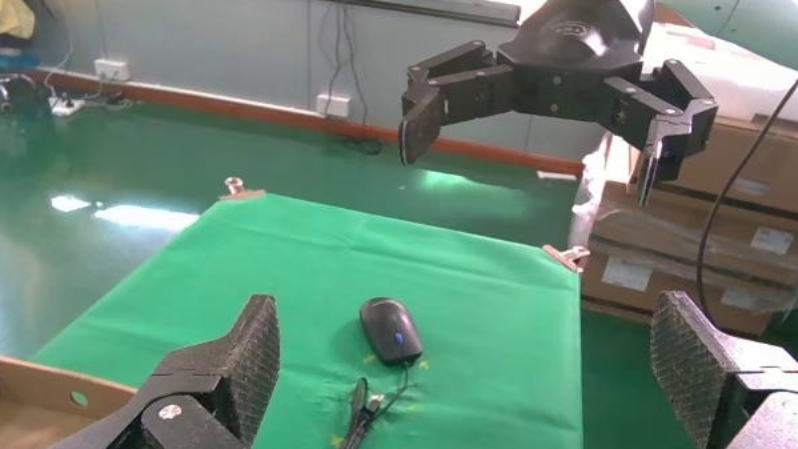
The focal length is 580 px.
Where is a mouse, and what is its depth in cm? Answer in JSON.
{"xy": [393, 329], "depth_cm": 69.8}
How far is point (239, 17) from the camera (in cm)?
321.0
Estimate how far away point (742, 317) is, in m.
1.950
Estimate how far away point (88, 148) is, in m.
2.973
